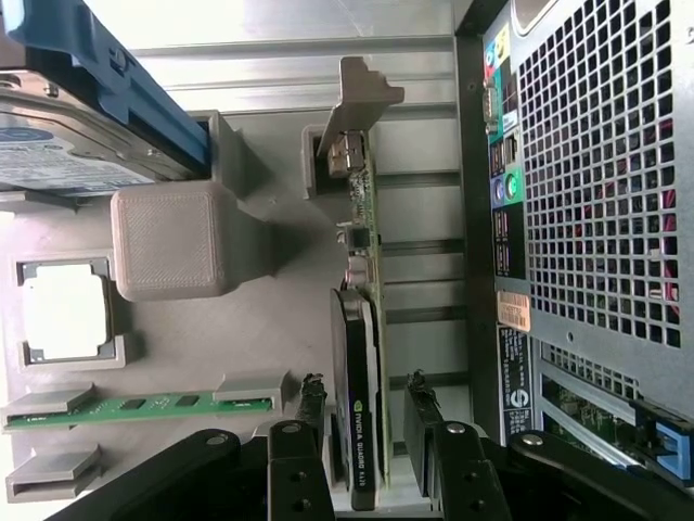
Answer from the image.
| closer: the spot at x=618, y=91 or the gpu located at x=359, y=403 | The spot at x=618, y=91 |
| closer: the spot at x=514, y=281 or the spot at x=142, y=51 | The spot at x=514, y=281 |
| the spot at x=161, y=328 z distance from camera | 241 millimeters |
| the spot at x=329, y=382 to the gpu located at x=359, y=403 dist | 80 millimeters |
| the spot at x=534, y=414 depth | 236 millimeters |
